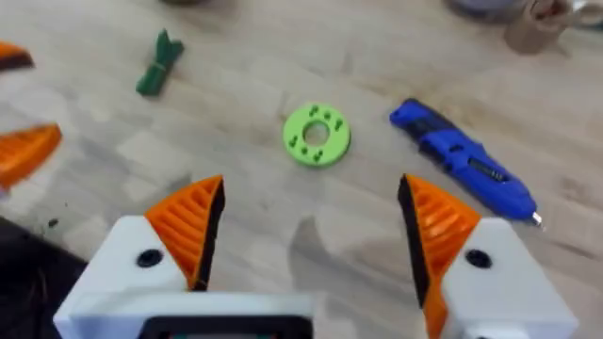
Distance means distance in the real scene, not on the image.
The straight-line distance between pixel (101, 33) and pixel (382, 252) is 21.5 in.
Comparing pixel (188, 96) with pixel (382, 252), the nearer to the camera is pixel (382, 252).
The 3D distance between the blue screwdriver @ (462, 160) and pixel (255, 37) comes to 13.5 in.
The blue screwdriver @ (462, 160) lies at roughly 16.1 in from the camera.
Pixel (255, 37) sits 20.6 in from the camera.
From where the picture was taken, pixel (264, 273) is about 17.5 in away.
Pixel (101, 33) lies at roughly 21.7 in from the camera.
